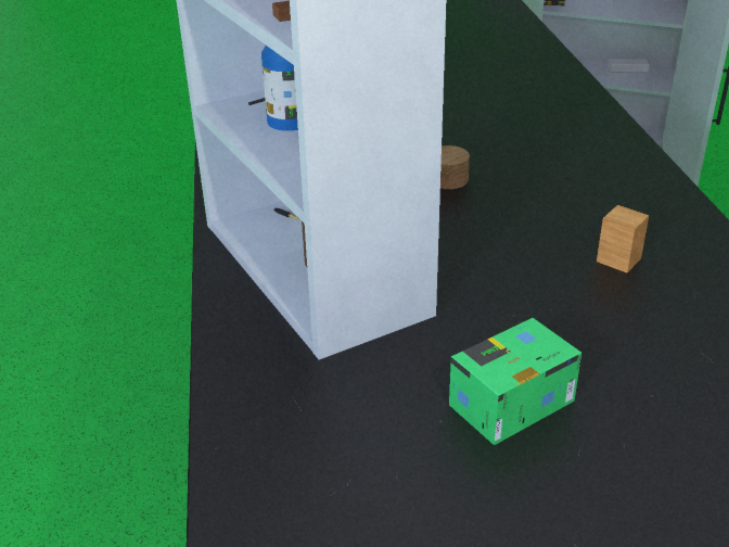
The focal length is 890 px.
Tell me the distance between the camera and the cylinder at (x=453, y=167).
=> Approximately 131.1cm.
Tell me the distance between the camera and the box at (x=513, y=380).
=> Approximately 87.5cm.
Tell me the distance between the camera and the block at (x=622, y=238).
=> Approximately 112.4cm.
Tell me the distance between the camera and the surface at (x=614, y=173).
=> Approximately 136.5cm.
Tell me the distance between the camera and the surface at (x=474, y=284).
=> Approximately 112.7cm.
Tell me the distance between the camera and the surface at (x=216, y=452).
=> Approximately 89.7cm.
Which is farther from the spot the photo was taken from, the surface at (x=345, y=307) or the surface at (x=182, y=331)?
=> The surface at (x=182, y=331).
